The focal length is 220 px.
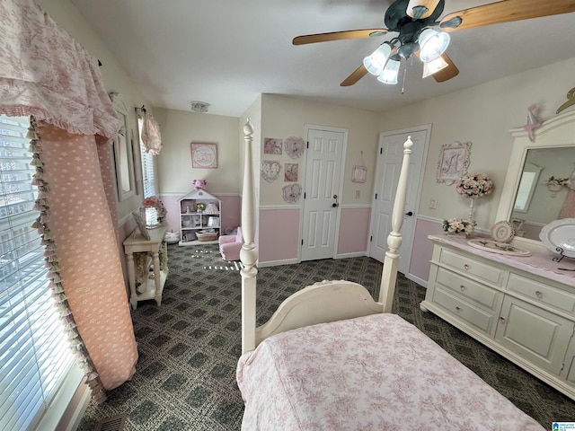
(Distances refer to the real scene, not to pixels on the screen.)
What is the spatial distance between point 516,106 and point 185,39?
2959 millimetres

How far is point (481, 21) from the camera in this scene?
1.05m

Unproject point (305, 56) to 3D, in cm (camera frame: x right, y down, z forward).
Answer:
(16, -135, 190)

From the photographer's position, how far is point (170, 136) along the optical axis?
13.5ft

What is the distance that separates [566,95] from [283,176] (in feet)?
8.94

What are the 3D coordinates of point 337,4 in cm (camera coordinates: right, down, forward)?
(29, -123, 131)

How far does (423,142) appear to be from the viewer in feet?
9.58

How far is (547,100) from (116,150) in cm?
376

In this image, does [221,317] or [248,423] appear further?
[221,317]

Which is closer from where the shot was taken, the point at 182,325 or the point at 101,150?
the point at 101,150

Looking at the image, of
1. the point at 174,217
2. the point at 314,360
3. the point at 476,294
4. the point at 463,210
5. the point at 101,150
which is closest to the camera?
the point at 314,360

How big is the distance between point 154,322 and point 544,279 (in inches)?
123

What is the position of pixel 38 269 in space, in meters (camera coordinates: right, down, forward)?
(-1.20, 0.26, 1.08)

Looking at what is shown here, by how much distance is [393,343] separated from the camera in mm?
1183

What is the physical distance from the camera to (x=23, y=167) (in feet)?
3.30

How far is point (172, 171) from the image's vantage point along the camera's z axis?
13.8 ft

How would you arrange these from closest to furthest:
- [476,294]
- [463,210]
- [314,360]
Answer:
[314,360] → [476,294] → [463,210]

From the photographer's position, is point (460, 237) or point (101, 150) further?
point (460, 237)

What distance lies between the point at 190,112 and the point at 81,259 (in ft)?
12.1

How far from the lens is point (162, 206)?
267cm

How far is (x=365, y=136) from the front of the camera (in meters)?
3.58

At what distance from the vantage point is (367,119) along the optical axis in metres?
3.54

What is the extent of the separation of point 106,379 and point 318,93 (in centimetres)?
333
